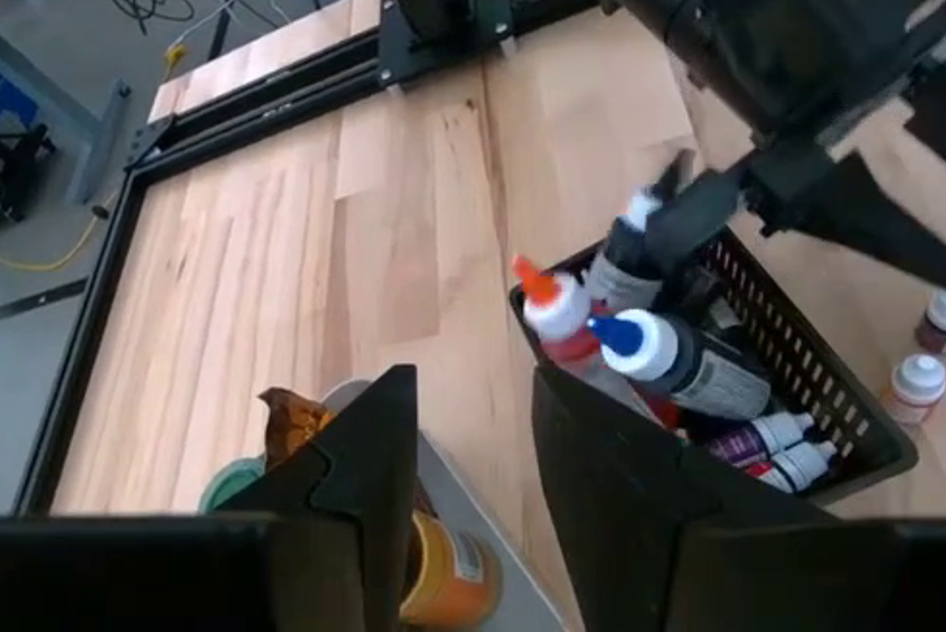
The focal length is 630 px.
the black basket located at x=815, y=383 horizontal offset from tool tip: right 16.2 centimeters
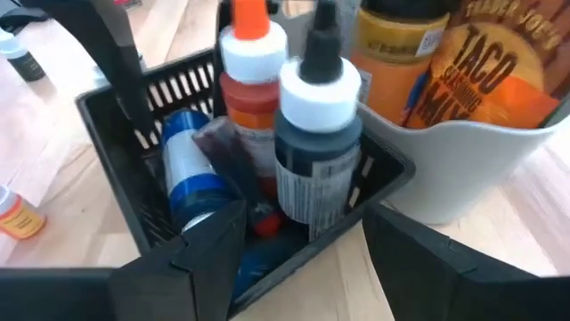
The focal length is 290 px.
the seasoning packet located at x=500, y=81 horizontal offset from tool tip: right 8.3 centimeters
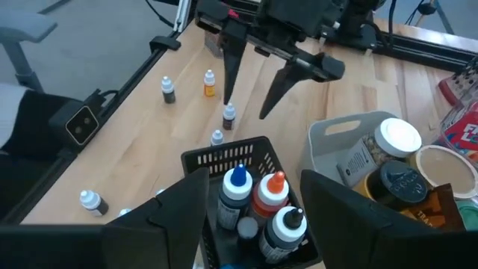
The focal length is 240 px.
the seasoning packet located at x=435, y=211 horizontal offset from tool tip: right 16.4 centimeters
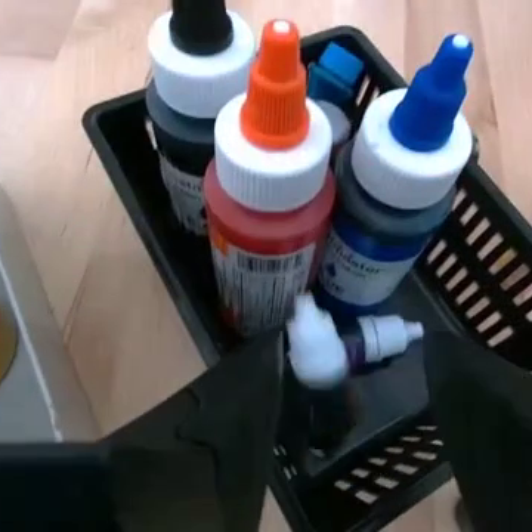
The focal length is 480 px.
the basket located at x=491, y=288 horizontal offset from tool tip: right 5.6 centimeters
